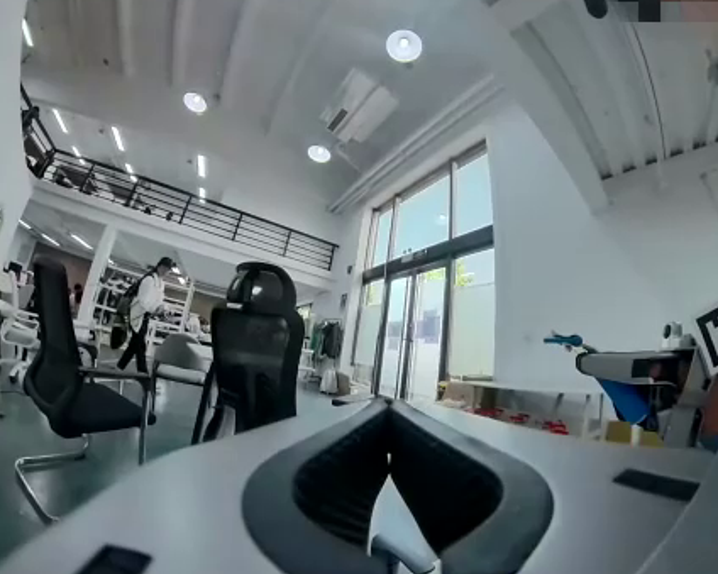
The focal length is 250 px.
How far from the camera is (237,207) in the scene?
568.2cm

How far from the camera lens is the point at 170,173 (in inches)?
200.06

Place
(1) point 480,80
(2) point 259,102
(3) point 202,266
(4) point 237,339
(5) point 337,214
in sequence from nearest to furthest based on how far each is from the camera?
(4) point 237,339
(1) point 480,80
(2) point 259,102
(3) point 202,266
(5) point 337,214

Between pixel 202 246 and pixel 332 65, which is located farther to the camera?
pixel 202 246

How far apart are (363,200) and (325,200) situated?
125.5 cm

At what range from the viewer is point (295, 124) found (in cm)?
526.8

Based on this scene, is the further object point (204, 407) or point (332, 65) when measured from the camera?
point (332, 65)

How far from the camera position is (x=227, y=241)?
5.223m

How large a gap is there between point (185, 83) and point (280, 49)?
104.41 inches

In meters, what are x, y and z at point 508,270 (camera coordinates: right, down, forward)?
(1.653, -0.178, 2.540)

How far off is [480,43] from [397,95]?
384.0cm

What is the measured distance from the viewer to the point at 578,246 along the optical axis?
1909mm

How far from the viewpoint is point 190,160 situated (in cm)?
519.8

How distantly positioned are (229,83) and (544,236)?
6.483 m

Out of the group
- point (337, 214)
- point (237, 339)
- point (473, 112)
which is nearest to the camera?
point (237, 339)

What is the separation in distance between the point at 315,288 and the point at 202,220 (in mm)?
3125

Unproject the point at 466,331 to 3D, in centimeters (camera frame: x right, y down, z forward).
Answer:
(142.8, 60.3, 321.6)

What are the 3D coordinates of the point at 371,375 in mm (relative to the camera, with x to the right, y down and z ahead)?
(224, 1677, 4735)

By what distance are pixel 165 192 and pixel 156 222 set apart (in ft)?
3.117

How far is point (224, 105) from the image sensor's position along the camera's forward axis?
4.925m

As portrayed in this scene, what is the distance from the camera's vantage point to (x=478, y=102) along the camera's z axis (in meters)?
3.149

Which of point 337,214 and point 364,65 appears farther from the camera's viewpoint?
point 337,214

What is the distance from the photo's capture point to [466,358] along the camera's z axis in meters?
3.115
